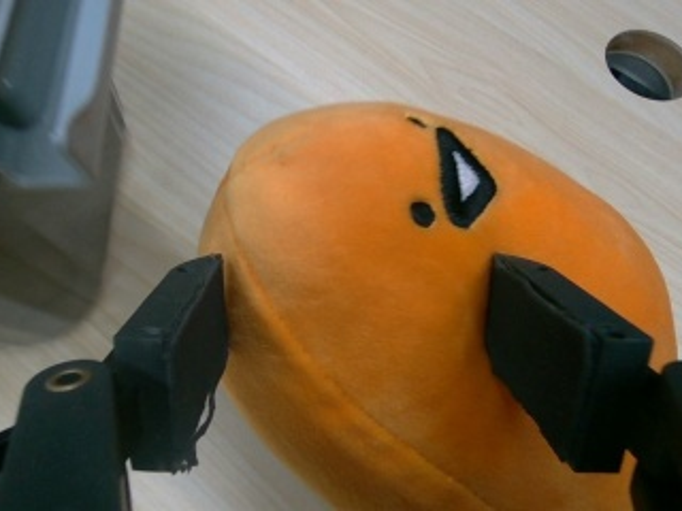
Operator: delta depth the plush toy seen at (365, 192) vs the point at (344, 307) in inches?
Robot: 0.8 in.
Operator: delta depth the point at (218, 43) vs the point at (499, 433) in inches?
Robot: 5.7 in.
Operator: Determine the additional camera distance of the point at (408, 56) over the point at (499, 224). Report lengths in inches.
Robot: 4.8 in.
Operator: Depth estimate for the point at (410, 384), please. Report lengths in inches.
Robot: 3.8 in.
